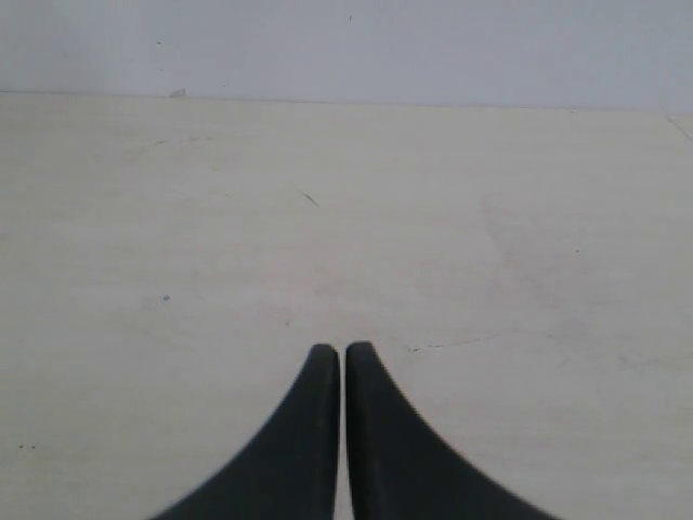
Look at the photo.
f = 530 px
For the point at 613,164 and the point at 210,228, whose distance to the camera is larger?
The point at 613,164 is further.
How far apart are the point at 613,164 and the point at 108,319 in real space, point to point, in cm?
49.5 cm or so.
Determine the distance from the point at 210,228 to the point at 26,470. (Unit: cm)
Just about 22.2 cm.
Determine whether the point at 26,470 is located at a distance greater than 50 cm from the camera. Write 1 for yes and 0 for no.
0
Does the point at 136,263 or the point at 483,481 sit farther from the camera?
The point at 136,263, it's more distant.
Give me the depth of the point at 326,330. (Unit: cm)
The point at 326,330 sits about 35.8 cm away.
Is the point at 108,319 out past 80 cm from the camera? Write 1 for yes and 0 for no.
0
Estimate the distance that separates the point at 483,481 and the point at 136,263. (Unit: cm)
38.5 cm or so.
